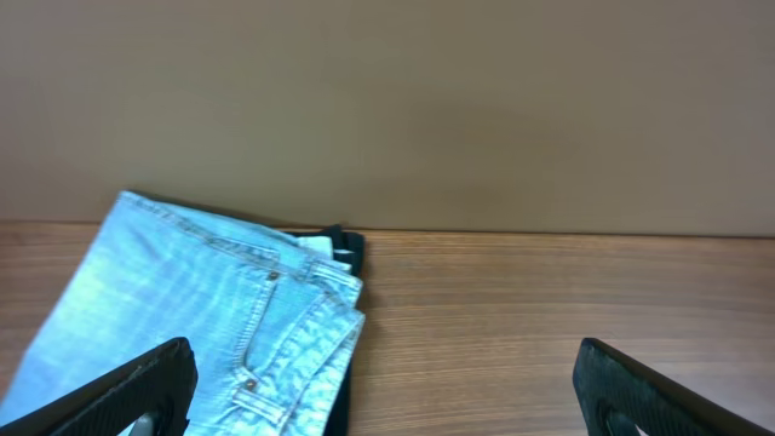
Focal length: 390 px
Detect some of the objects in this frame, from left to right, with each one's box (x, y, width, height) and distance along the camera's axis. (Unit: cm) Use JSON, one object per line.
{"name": "light blue denim jeans", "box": [0, 193, 363, 242], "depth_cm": 36.1}
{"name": "black cloth", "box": [289, 225, 77, 211], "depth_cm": 37.9}

